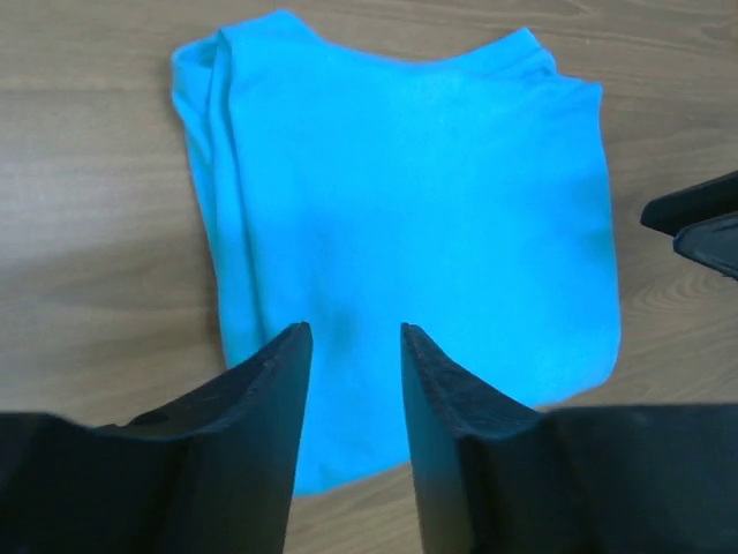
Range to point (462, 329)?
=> Approx. 24.1 cm
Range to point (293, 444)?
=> Approx. 12.1 cm
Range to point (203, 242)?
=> Approx. 20.0 cm
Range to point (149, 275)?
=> Approx. 19.1 cm
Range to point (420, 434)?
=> Approx. 9.4 cm
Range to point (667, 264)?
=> Approx. 36.8 cm
